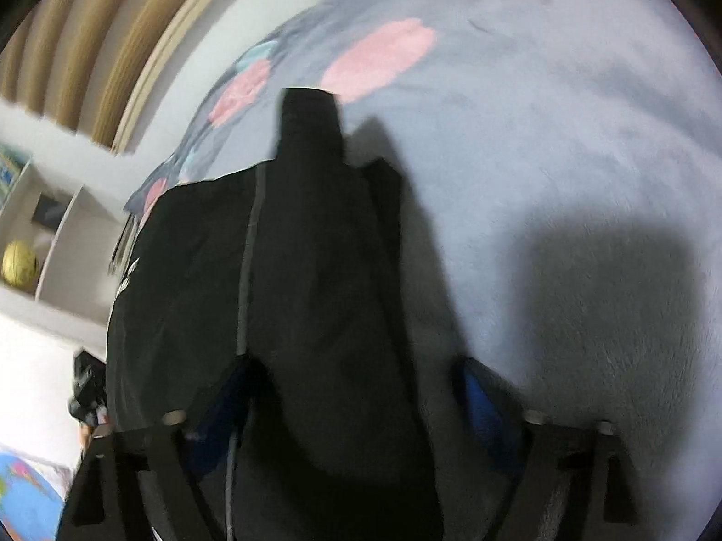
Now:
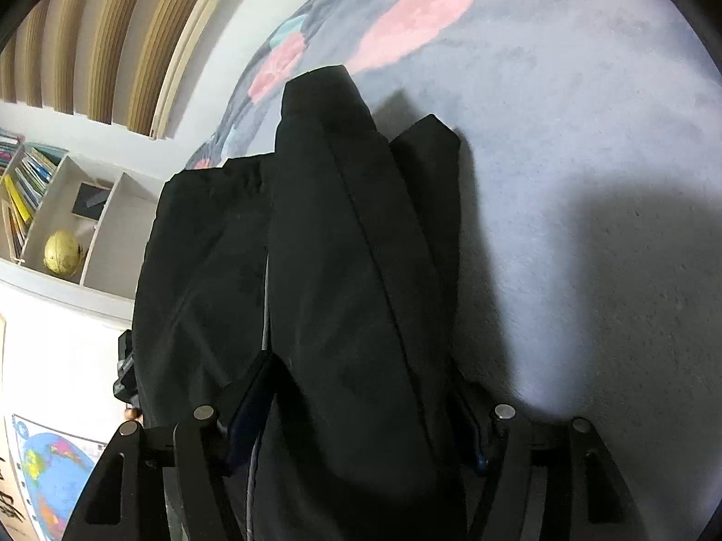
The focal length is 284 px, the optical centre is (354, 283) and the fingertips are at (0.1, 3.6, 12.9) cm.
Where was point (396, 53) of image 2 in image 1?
[355, 92]
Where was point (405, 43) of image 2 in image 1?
[365, 83]
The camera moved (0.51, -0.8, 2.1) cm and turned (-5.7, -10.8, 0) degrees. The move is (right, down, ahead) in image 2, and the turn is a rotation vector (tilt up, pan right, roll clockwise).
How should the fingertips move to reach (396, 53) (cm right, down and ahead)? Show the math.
In image 1: (355, 92)
Lens distortion: too large to triangulate
Depth ≈ 15.0 cm
Right of the camera ≈ 3.0 cm
Down from the camera ≈ -16.3 cm
From the fingertips = (right, down, depth) − fingertips = (3.0, -16.3, 15.0) − (0.1, 3.6, 12.9) = (2.9, -19.9, 2.1) cm
Would the fingertips close on that exact spot? no
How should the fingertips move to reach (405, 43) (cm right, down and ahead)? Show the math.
In image 1: (365, 83)
Lens distortion: too large to triangulate
Depth ≈ 14.5 cm
Right of the camera ≈ 3.6 cm
Down from the camera ≈ -17.1 cm
From the fingertips = (right, down, depth) − fingertips = (3.6, -17.1, 14.5) − (0.1, 3.6, 12.9) = (3.5, -20.7, 1.6) cm
Would the fingertips close on that exact spot? no
